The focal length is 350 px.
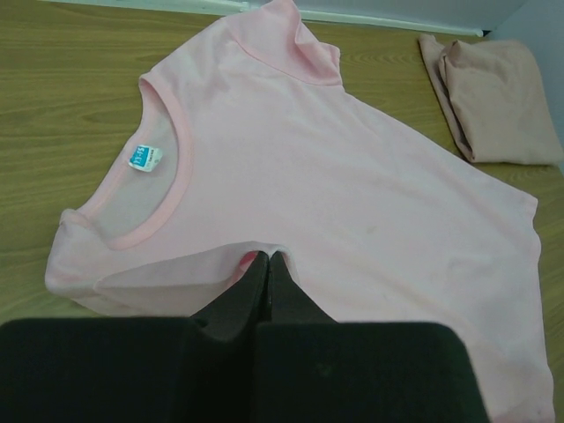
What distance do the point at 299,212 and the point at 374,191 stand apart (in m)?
0.115

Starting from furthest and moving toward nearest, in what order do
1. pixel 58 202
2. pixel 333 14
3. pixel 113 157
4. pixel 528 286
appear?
pixel 333 14
pixel 528 286
pixel 113 157
pixel 58 202

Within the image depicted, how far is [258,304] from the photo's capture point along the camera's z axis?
90mm

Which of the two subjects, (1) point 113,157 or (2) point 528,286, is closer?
(1) point 113,157

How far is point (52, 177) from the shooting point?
0.974 feet

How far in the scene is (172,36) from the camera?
39.4 centimetres

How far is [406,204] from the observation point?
1.473 feet

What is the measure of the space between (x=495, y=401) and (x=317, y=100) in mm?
422

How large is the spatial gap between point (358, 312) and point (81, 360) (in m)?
0.363

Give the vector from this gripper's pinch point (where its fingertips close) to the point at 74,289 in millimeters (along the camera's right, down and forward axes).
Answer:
(-155, 38, 113)

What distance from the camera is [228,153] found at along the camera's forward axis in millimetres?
371

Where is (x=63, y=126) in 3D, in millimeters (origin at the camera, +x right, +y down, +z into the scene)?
(-204, -82, 314)

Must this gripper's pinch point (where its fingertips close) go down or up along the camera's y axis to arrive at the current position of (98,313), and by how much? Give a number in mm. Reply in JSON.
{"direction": "down", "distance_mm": 60}

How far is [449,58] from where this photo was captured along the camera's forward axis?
53.5 cm

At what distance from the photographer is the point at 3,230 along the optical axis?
270 mm

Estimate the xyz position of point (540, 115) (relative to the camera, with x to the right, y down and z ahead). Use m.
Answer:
(0.458, -0.178, 0.609)

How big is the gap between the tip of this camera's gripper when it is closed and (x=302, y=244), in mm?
223

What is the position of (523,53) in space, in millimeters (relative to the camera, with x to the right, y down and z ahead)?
(432, -294, 618)

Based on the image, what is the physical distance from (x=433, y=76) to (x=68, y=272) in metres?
0.572

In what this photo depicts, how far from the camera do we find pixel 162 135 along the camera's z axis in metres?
0.348

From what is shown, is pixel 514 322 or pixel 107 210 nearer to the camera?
pixel 107 210

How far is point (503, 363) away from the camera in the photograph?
424 mm

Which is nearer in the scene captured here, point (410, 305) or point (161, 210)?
point (161, 210)

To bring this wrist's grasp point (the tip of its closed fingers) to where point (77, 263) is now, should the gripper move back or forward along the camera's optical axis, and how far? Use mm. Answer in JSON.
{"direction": "forward", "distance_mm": 122}

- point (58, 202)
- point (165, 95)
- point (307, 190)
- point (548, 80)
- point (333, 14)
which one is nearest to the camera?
point (58, 202)

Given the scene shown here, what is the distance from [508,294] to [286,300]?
49.3cm

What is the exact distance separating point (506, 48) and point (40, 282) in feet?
2.497
